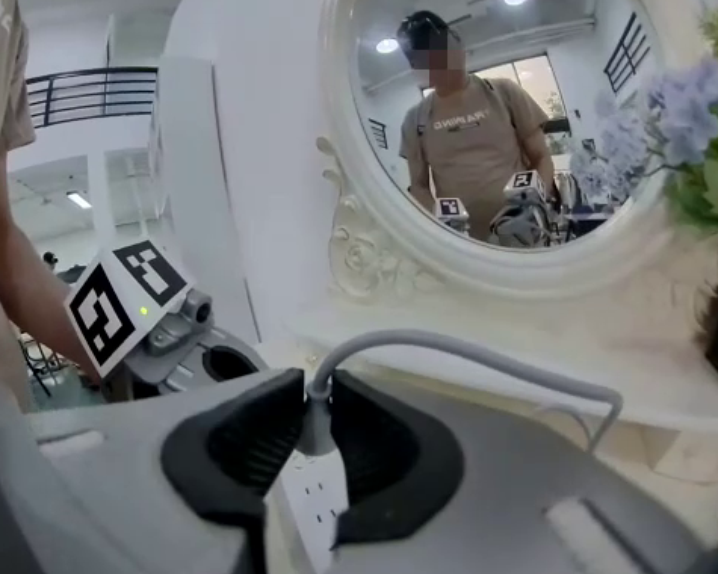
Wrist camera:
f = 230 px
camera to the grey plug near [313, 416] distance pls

Roughly 10.7 centimeters.

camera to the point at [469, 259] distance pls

Roughly 29.0 centimeters.

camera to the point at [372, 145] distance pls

Roughly 33.4 centimeters.

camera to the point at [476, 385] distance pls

Roughly 22.1 centimeters.

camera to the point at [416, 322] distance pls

Roughly 35.8 centimeters.

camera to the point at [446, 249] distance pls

Roughly 30.4 centimeters.

